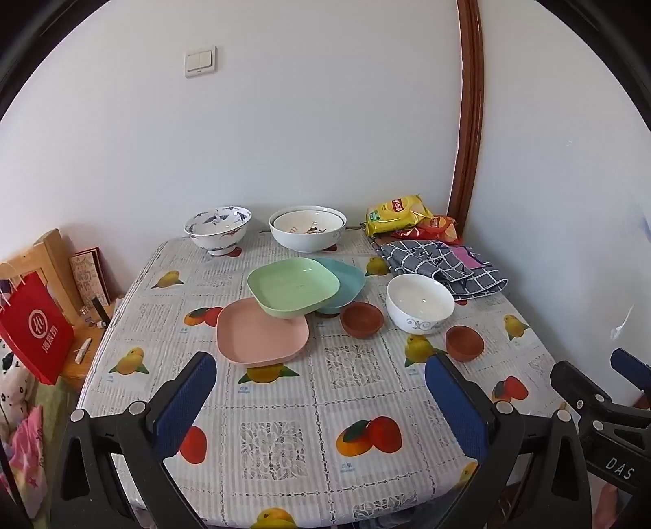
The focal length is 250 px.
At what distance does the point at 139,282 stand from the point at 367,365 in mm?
553

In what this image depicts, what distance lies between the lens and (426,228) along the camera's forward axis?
2.097ft

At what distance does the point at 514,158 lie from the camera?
1.594ft

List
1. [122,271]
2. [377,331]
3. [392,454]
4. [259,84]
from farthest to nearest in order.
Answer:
1. [122,271]
2. [259,84]
3. [377,331]
4. [392,454]

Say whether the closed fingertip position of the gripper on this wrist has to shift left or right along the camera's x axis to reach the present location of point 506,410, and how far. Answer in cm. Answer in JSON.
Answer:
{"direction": "right", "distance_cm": 6.4}

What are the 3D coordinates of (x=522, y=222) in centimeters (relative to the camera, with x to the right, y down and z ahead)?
(56.0, -17.0, 51.6)

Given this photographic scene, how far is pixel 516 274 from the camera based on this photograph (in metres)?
0.56

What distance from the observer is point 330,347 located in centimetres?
38.7

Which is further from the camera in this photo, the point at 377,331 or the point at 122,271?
the point at 122,271

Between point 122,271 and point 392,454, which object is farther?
point 122,271

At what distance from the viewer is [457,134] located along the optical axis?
642 mm

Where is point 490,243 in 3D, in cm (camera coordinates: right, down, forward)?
(54.1, -12.7, 66.1)

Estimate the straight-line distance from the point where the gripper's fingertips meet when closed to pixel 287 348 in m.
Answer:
0.26

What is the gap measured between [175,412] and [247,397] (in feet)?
0.88

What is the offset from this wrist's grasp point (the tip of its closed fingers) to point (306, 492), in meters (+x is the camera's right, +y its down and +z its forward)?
(-0.016, 0.200, 0.079)

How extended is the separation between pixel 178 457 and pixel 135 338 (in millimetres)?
254

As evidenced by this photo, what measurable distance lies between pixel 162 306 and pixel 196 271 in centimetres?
13.1

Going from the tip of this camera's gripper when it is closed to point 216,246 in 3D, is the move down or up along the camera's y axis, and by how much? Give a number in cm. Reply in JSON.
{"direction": "up", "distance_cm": 12.3}

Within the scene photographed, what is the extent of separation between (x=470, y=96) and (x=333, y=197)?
1.943ft

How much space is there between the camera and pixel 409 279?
0.45 m

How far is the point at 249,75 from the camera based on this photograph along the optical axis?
1.551 ft

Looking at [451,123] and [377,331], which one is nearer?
[377,331]

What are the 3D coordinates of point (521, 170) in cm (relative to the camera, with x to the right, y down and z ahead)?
(55.4, -31.4, 47.5)

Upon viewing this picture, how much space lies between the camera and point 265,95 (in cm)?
51.9

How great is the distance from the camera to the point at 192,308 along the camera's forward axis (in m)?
0.45

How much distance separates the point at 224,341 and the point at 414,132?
2.484ft

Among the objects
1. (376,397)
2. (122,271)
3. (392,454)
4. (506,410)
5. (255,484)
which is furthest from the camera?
(122,271)
